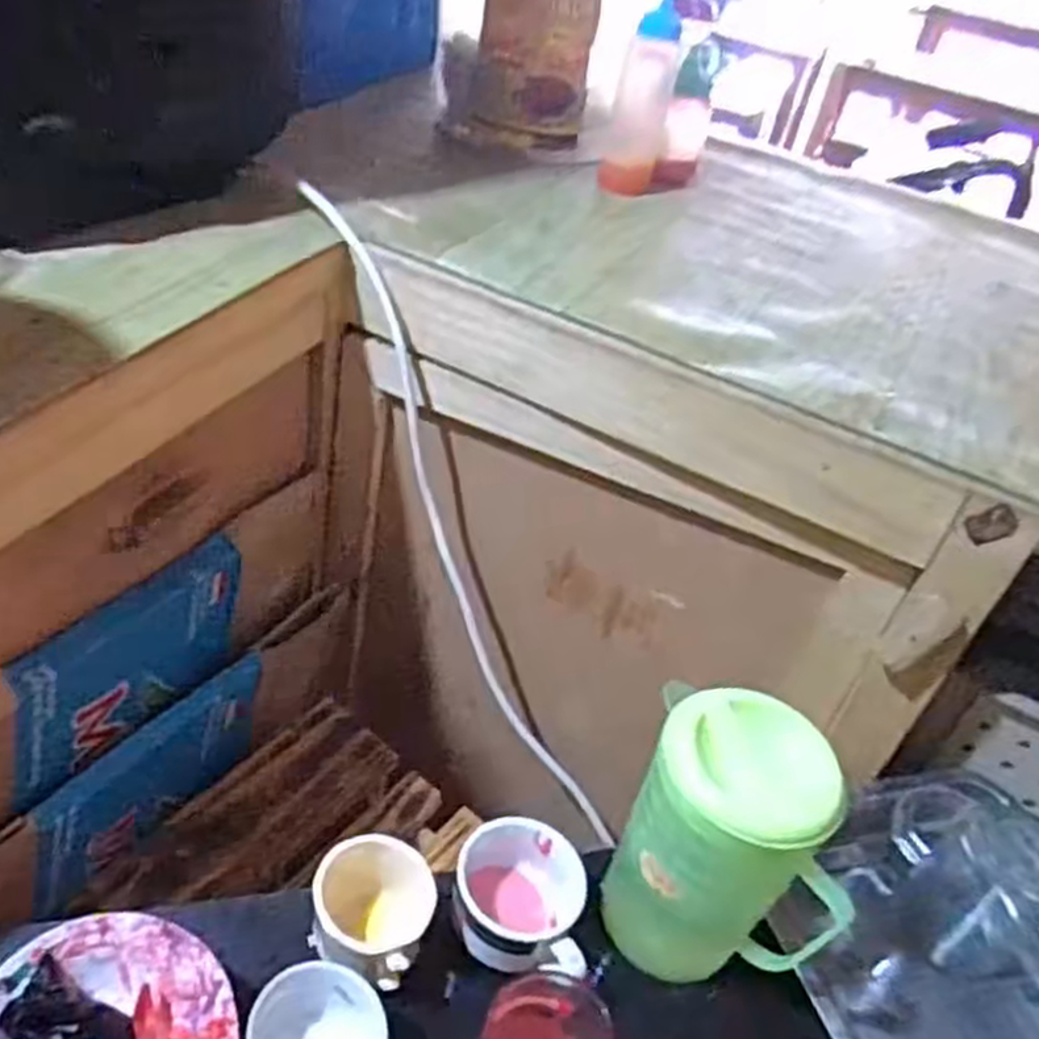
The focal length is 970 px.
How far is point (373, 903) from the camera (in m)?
0.620
